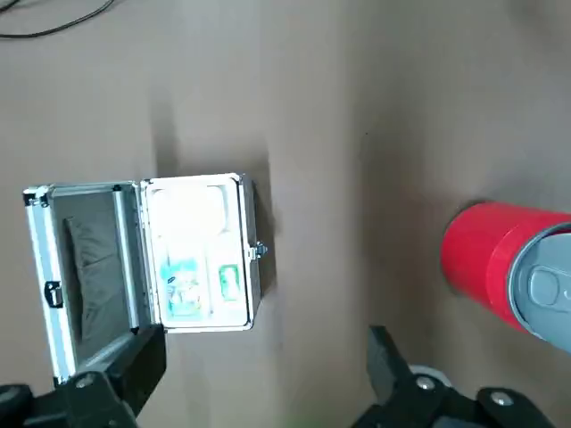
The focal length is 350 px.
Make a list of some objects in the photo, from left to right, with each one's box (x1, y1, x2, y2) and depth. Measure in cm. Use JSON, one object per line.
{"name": "light blue plastic packet", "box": [161, 259, 203, 320], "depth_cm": 57.9}
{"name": "red cylindrical canister", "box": [441, 202, 571, 329], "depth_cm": 53.5}

